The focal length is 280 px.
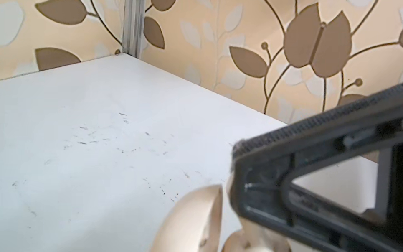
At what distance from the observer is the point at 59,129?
0.462 metres

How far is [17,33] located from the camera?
1.896ft

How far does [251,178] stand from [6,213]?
1.100ft

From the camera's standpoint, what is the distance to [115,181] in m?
0.388

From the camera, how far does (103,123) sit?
49.5 cm

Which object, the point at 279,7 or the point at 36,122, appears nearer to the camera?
the point at 36,122

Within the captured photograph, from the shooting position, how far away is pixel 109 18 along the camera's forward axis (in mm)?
738

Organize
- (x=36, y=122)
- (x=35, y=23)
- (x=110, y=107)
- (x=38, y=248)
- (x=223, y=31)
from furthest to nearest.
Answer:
(x=223, y=31), (x=35, y=23), (x=110, y=107), (x=36, y=122), (x=38, y=248)

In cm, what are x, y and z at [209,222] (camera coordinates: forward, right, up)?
(8.1, 0.3, -2.6)

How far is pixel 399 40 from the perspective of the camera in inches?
19.65

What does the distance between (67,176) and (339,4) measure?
0.556 m

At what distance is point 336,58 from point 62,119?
53.0cm

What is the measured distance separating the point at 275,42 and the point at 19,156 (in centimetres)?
50.7

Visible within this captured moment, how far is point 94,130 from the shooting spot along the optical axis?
47.0 cm

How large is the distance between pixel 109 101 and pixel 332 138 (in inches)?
20.63

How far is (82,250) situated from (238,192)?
278 millimetres

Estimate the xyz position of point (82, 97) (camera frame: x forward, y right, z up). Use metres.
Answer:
(0.551, -0.203, 0.048)

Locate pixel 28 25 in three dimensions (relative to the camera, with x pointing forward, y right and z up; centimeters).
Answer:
(58.9, -30.7, 17.4)

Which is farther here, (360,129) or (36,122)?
(36,122)

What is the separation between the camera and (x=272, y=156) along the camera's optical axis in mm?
71

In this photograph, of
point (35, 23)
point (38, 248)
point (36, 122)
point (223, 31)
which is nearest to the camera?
point (38, 248)

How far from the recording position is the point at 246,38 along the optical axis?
2.183 ft

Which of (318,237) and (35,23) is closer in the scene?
(318,237)
